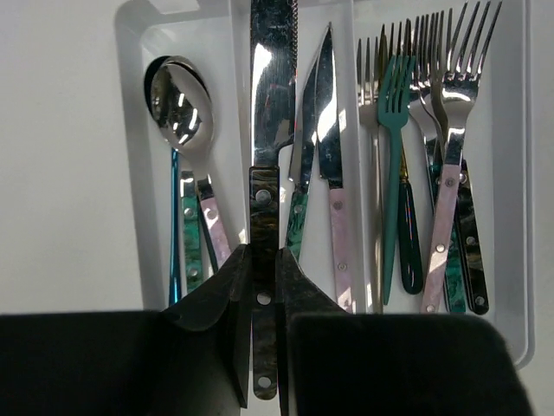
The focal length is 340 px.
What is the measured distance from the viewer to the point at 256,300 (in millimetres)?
133

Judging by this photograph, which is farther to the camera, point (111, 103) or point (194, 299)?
point (111, 103)

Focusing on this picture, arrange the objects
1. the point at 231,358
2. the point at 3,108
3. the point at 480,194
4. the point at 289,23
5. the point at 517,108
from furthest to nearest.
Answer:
the point at 3,108, the point at 480,194, the point at 517,108, the point at 289,23, the point at 231,358

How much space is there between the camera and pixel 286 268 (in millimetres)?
109

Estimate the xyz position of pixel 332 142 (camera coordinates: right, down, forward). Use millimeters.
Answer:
(39, -52, 249)

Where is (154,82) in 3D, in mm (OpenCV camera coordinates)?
(-86, -90, 232)

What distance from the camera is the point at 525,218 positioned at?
24.9 centimetres

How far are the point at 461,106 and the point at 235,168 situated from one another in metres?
0.17

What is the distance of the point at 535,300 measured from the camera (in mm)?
255

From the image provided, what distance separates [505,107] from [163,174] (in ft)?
0.83

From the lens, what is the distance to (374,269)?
0.828 feet

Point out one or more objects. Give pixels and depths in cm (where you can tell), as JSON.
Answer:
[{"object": "clear whitish tray", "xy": [134, 130]}, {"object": "silver knife", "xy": [273, 87], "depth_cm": 12.6}]

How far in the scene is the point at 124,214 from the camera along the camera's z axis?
0.27 meters

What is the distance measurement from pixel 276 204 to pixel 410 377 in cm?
10.5

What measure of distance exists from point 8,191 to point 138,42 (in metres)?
0.17

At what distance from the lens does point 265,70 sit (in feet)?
0.41

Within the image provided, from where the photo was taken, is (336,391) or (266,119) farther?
(266,119)

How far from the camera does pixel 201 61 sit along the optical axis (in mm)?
253
